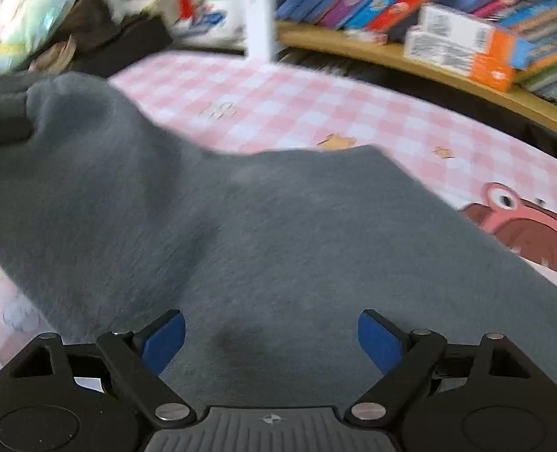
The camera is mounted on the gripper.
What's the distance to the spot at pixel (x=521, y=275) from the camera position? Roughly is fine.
around 18 cm
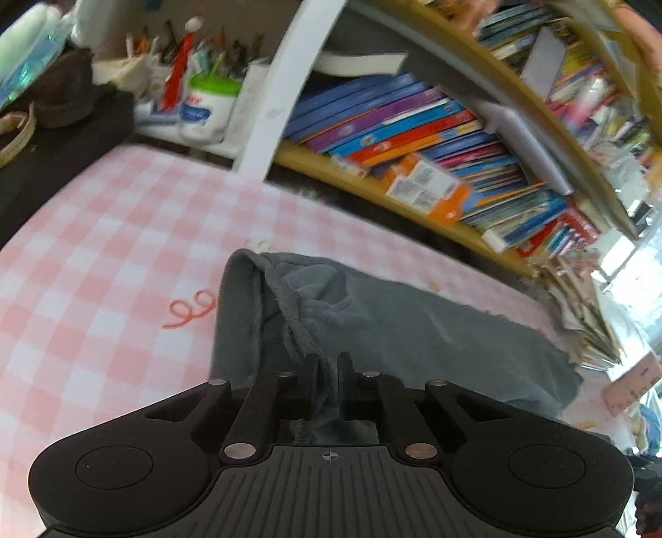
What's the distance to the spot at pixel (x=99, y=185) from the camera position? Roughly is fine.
around 26 cm
